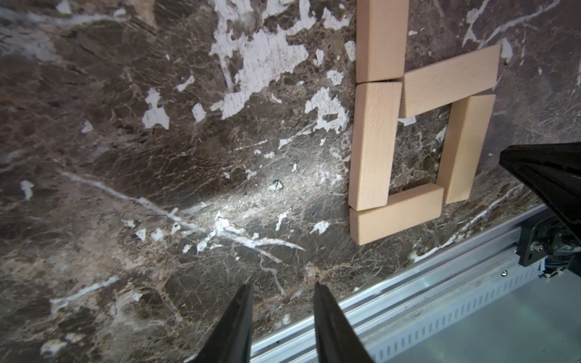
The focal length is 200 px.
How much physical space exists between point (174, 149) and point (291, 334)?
0.196 m

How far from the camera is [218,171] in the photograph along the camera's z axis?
0.140 m

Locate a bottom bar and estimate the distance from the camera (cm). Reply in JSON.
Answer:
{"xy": [397, 216], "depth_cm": 18.2}

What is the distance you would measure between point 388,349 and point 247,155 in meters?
0.292

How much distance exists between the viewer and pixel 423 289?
24.5 centimetres

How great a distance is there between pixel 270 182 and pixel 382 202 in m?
0.095

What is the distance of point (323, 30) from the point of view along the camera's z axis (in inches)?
5.16

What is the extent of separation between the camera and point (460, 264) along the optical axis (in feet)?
0.824

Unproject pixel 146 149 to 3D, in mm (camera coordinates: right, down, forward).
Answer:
(-84, -18, 124)

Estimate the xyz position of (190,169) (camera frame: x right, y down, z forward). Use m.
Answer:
(-0.062, -0.008, 0.134)

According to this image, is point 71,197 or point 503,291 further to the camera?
point 503,291

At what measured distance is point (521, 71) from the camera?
0.612 ft

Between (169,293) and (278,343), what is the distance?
0.393 ft

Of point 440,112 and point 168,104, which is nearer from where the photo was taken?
point 168,104

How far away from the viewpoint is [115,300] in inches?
5.78

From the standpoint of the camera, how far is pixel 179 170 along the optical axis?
133 millimetres

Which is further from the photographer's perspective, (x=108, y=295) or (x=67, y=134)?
(x=108, y=295)

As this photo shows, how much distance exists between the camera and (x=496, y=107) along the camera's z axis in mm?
192
